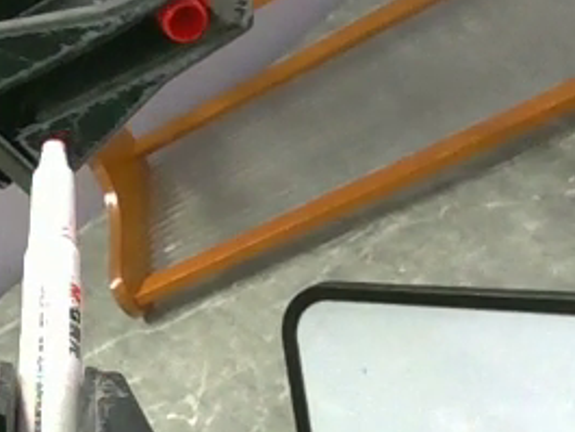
- How far into the scene is the point at (x=179, y=270), counting from the camera, in inches?
= 25.4
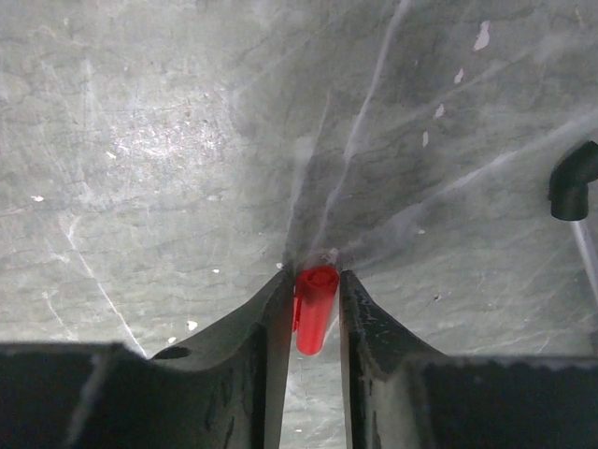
- How far into the scene is the point at (x=28, y=92), counting from the camera, in inches?
= 4.4
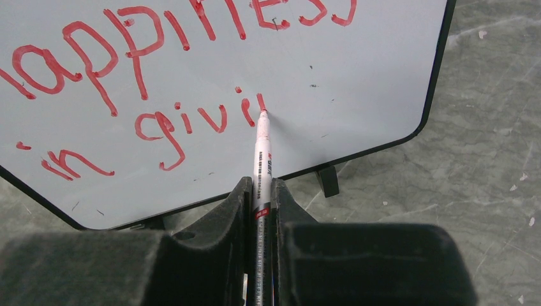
- How far into the scene is the point at (x=402, y=152), counting from the camera, in inches?
= 10.2
